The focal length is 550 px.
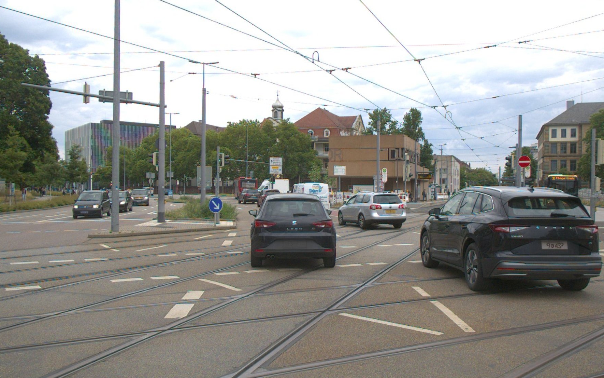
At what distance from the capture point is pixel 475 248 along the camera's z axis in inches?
342

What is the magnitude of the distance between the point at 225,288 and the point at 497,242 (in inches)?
165

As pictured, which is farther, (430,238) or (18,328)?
(430,238)

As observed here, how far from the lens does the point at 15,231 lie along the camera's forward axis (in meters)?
22.2

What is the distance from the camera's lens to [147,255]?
12934mm

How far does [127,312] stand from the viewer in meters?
7.02

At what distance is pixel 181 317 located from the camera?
6.70 m

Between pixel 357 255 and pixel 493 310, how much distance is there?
6036 millimetres

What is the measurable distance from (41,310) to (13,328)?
2.97ft

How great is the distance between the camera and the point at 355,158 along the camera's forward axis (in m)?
65.3

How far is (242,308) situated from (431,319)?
7.94 ft

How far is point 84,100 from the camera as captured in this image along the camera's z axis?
25.9m

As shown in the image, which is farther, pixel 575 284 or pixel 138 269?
pixel 138 269

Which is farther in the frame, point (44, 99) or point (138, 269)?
point (44, 99)

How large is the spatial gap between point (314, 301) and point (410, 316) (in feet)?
4.68

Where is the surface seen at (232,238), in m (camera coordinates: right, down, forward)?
(-2.20, 1.50, 17.65)

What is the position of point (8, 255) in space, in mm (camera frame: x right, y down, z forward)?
(-6862, 1477, 13015)

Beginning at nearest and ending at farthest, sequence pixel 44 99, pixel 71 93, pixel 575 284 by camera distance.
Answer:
pixel 575 284
pixel 71 93
pixel 44 99

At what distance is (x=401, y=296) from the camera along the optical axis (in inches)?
313

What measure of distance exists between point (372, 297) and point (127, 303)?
3.42 metres

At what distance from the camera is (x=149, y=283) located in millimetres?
9037

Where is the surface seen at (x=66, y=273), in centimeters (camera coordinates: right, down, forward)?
(-426, 146, 1005)

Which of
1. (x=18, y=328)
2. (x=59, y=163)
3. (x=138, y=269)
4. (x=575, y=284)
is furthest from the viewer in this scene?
(x=59, y=163)
